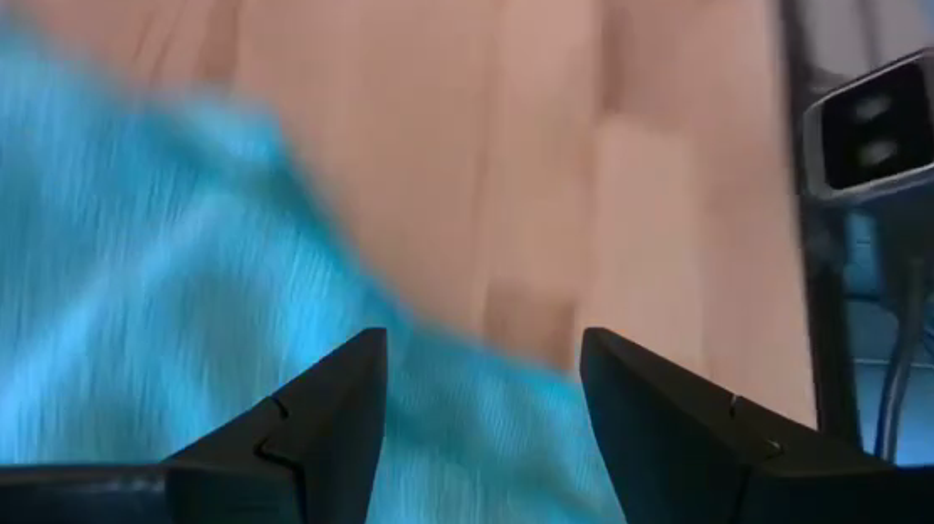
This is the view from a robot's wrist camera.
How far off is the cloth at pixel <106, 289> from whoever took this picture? 0.130 meters
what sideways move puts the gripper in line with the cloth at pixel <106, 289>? left 0.092 meters
